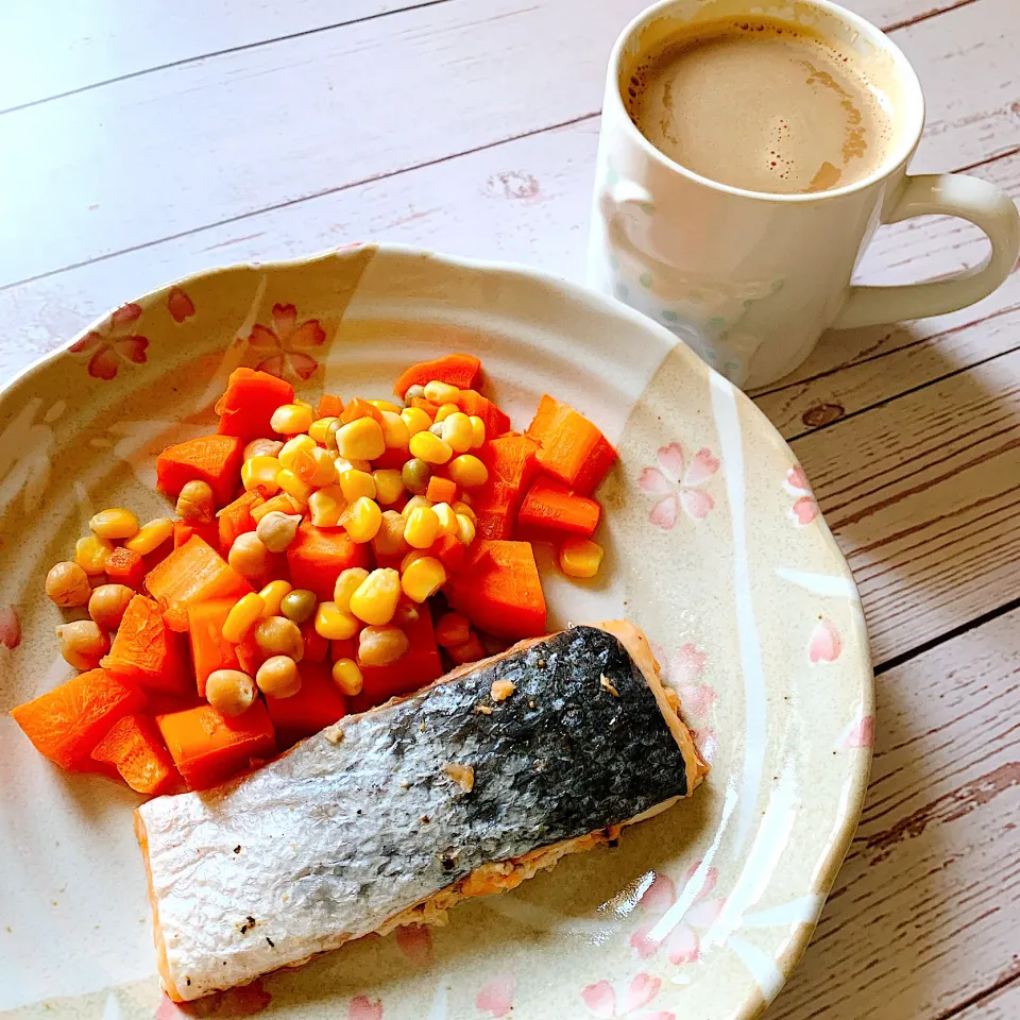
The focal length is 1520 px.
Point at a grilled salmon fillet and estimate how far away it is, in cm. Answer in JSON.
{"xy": [415, 808], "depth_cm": 34.5}
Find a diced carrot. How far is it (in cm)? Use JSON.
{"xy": [78, 716], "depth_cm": 35.5}
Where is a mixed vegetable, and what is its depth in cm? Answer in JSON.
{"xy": [309, 571], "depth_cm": 37.8}
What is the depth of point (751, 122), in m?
0.386
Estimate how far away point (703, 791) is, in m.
0.358
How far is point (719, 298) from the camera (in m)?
0.390
